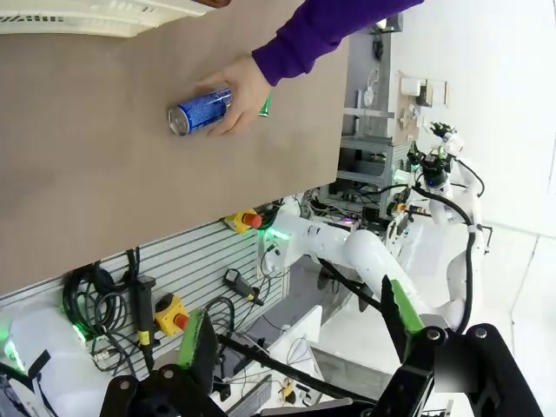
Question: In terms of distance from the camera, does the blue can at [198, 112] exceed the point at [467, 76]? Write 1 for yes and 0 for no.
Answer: 0

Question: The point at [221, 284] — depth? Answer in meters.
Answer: 0.92 meters

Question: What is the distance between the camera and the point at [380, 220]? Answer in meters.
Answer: 2.77 meters

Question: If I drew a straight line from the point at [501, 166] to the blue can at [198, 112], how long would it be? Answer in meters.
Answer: 4.11 meters

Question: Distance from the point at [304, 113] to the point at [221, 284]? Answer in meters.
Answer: 0.56 meters

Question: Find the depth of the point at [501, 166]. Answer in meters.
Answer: 3.28 meters

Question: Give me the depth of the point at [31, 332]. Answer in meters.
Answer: 0.40 meters

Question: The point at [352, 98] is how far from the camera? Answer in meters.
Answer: 3.53 meters

